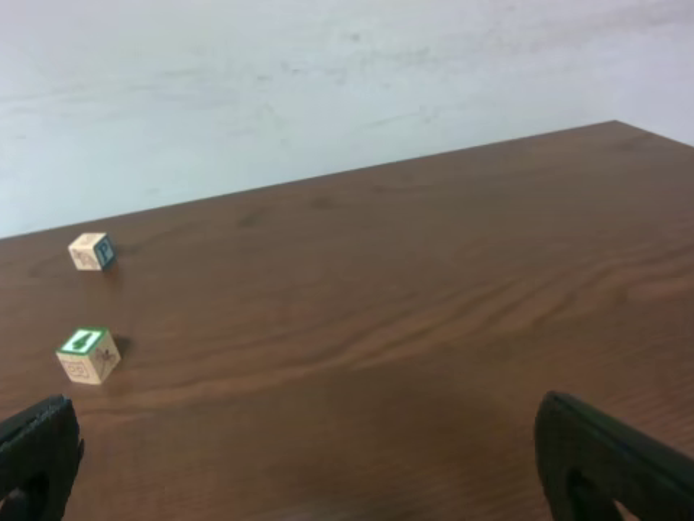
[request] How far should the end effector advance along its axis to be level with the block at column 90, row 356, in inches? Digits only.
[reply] 8.2
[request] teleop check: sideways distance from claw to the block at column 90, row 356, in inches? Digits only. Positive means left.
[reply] 6.1
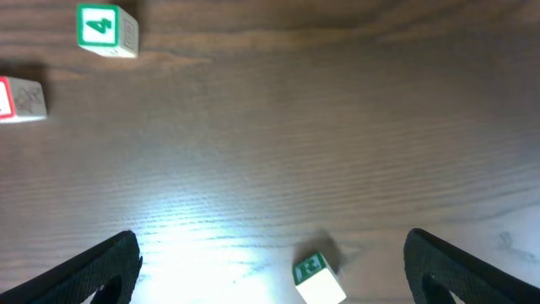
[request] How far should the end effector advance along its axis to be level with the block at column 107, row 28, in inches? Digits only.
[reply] 5.4
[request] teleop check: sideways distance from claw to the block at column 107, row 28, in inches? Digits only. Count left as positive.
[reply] 4.5
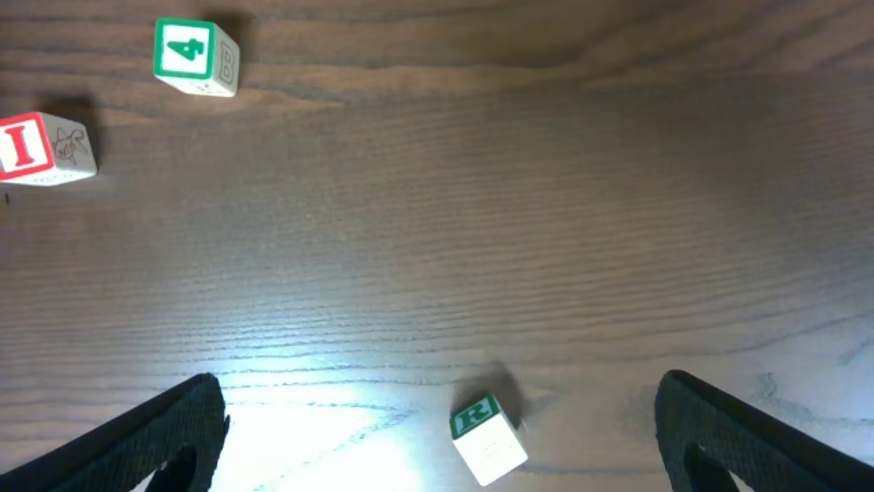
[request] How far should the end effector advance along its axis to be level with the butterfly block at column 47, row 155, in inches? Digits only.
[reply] 5.7
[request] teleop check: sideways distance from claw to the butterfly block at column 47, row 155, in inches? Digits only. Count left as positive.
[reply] 7.6
